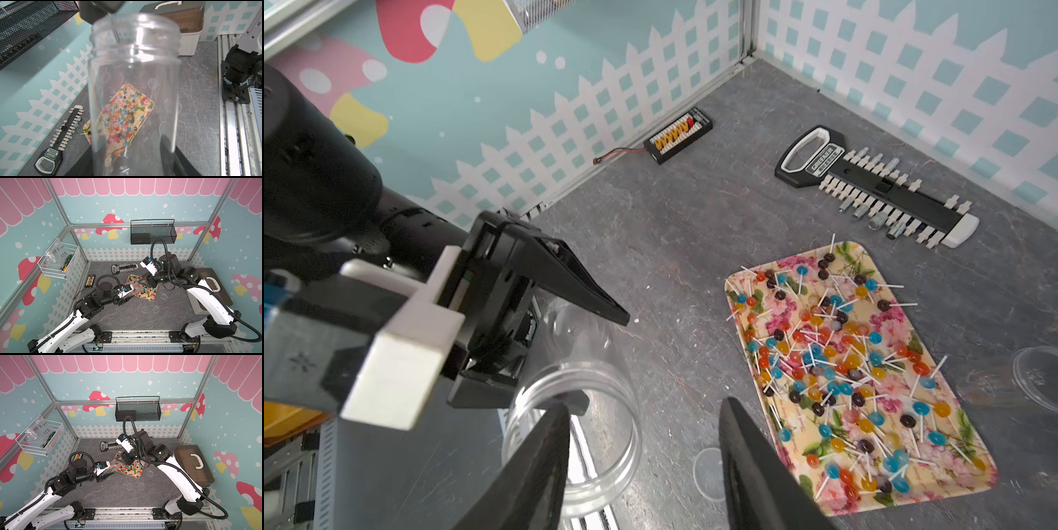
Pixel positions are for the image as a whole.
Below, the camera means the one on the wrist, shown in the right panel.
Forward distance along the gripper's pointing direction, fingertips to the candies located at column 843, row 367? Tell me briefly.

Around 230 millimetres forward.

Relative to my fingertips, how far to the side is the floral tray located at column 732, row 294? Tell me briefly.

Close to 148 millimetres right.

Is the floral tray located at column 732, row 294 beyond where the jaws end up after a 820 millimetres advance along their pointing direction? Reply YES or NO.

NO

